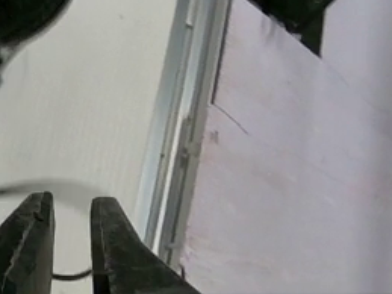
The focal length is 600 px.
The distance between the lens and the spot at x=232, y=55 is 43.8 cm.
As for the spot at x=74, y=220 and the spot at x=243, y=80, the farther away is the spot at x=243, y=80.
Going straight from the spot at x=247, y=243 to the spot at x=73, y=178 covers 15.2 cm.
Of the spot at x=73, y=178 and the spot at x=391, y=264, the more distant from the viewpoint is the spot at x=391, y=264.
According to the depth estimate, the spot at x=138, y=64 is 37.5 cm from the camera.
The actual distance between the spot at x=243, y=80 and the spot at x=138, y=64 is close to 9.8 cm.
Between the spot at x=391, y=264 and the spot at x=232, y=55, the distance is 26.5 cm.
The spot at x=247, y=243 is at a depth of 43.1 cm.
